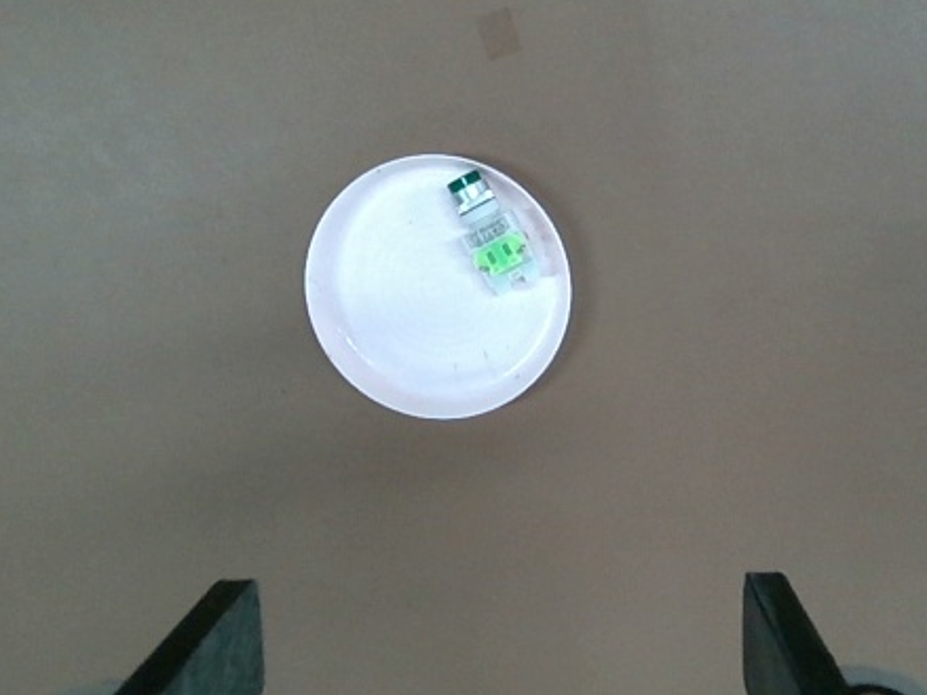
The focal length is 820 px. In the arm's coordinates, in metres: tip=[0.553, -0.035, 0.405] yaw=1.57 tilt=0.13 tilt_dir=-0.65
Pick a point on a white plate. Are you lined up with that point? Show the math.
White plate: at (410, 322)
Going straight down, the gripper lands at: (590, 261)
Offset right in the image ≈ -0.128 m
Offset up in the image ≈ -0.042 m
Image right, in the arm's axes = (cos(yaw), sin(yaw)) = (cos(1.57), sin(1.57)) = (0.001, 1.000)
Image up, in the arm's axes = (-sin(yaw), cos(yaw)) = (-1.000, 0.001)
Move = offset right · image right + offset up · image up = -0.128 · (0.001, 1.000) + (-0.042) · (-1.000, 0.001) = (0.042, -0.128) m
Goal = tip + move = (0.553, -0.035) + (0.042, -0.128) = (0.595, -0.163) m
Length of the move = √(0.042² + (-0.128)²) = 0.135 m
Lined up (within 0.02 m)? 0.135 ≥ 0.02, so no
